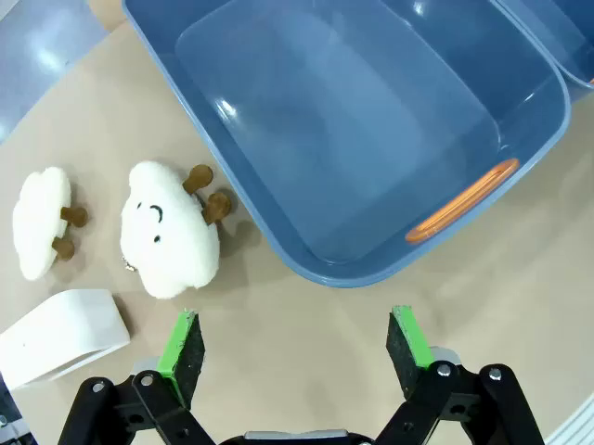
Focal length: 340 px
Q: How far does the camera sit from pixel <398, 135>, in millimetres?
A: 240
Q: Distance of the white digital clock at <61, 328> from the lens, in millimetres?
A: 184
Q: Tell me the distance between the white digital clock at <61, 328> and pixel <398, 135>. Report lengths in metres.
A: 0.281
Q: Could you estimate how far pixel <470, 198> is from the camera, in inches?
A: 6.3
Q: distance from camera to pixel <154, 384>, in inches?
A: 3.5
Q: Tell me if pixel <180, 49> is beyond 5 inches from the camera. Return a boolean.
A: true
